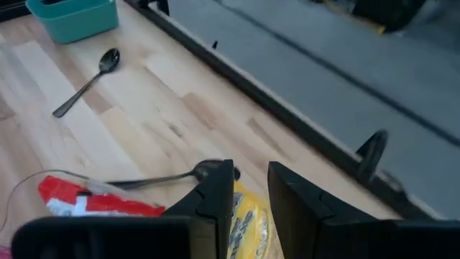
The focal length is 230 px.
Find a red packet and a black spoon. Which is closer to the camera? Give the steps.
Red packet: at (66, 203), depth ≈ 19.0 cm
Black spoon: at (109, 61), depth ≈ 44.2 cm
Depths: 19.0 < 44.2
Answer: red packet
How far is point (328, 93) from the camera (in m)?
1.708
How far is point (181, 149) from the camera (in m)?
0.364
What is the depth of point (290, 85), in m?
1.719
